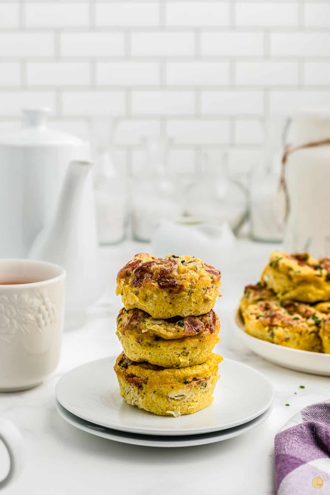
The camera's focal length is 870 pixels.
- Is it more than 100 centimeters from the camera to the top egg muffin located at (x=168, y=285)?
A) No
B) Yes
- A
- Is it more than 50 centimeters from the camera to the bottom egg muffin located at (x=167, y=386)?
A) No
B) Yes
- B
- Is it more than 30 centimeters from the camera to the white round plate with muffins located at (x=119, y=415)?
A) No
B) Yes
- B
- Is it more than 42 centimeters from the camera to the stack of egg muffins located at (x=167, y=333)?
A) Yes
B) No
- A
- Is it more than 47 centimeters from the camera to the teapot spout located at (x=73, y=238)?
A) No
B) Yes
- B
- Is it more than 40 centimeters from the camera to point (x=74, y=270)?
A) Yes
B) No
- A
